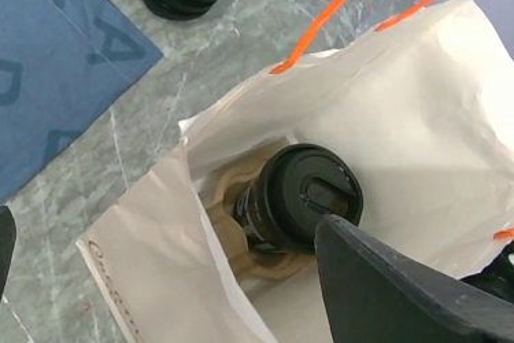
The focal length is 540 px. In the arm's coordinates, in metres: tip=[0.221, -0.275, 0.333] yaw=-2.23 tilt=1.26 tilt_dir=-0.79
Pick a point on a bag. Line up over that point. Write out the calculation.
Bag: at (447, 136)
Going straight down, the gripper lands at: (32, 309)
Error right in the picture ≈ 0.232 m
Error up in the picture ≈ 0.104 m
Picture right, in the arm's axes = (cos(yaw), sin(yaw)) = (cos(-2.23), sin(-2.23)) = (-0.612, -0.790)
Picture up, in the arm's axes = (-sin(yaw), cos(yaw)) = (0.790, -0.612)
Move = error right × picture right + error up × picture up = 0.232 × (-0.612, -0.790) + 0.104 × (0.790, -0.612) = (-0.060, -0.247) m
Goal = tip + move = (0.221, -0.275) + (-0.060, -0.247) = (0.161, -0.522) m
Length of the move = √((-0.060)² + (-0.247)²) = 0.254 m
Lined up already (within 0.02 m)? 0.254 ≥ 0.02, so no
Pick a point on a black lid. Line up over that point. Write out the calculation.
Black lid: at (310, 184)
Going straight down, the gripper lands at: (32, 309)
Error right in the picture ≈ 0.184 m
Error up in the picture ≈ 0.091 m
Picture right, in the arm's axes = (cos(yaw), sin(yaw)) = (cos(-2.23), sin(-2.23)) = (-0.612, -0.790)
Picture up, in the arm's axes = (-sin(yaw), cos(yaw)) = (0.790, -0.612)
Move = error right × picture right + error up × picture up = 0.184 × (-0.612, -0.790) + 0.091 × (0.790, -0.612) = (-0.041, -0.201) m
Goal = tip + move = (0.221, -0.275) + (-0.041, -0.201) = (0.180, -0.476) m
Length of the move = √((-0.041)² + (-0.201)²) = 0.205 m
Lined up already (within 0.02 m)? 0.205 ≥ 0.02, so no
